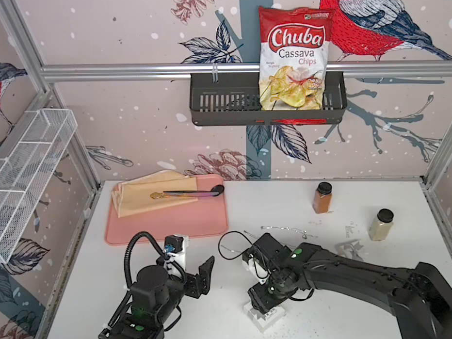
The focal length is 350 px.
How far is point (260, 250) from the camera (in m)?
0.735
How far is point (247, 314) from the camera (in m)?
0.890
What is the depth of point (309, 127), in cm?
114.0
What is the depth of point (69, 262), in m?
1.083
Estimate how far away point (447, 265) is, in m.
1.023
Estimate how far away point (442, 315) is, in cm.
51.5
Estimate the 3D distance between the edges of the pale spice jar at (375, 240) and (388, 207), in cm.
11.0
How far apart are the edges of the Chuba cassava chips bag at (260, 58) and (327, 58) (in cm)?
16.4
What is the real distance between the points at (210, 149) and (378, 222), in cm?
57.7
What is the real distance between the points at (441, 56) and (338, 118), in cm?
32.4
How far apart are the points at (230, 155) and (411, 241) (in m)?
0.636
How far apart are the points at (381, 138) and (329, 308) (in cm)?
58.6
